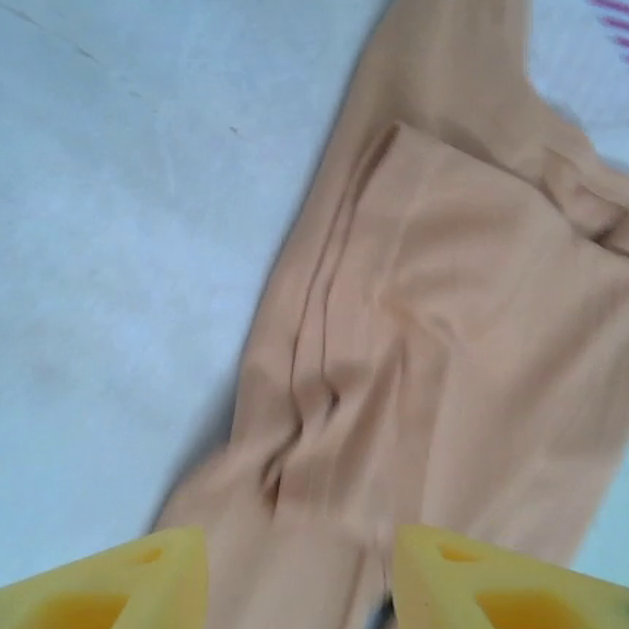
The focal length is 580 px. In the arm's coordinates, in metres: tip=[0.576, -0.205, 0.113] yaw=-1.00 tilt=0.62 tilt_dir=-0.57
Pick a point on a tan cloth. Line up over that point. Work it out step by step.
Tan cloth: at (476, 292)
Where the gripper would land: (131, 407)
Gap right in the picture ≈ 0.136 m
Gap up in the picture ≈ 0.023 m
Picture right, in the arm's axes = (cos(yaw), sin(yaw)) = (cos(-1.00), sin(-1.00)) = (0.540, -0.841)
Picture up, in the arm's axes = (-sin(yaw), cos(yaw)) = (0.841, 0.540)
Move = gap right × picture right + gap up × picture up = 0.136 × (0.540, -0.841) + 0.023 × (0.841, 0.540) = (0.093, -0.102) m
Goal = tip + move = (0.576, -0.205) + (0.093, -0.102) = (0.669, -0.307) m
Distance to move = √(0.093² + (-0.102)²) = 0.138 m
Lined up before the move (within 0.02 m)? 0.138 ≥ 0.02, so no
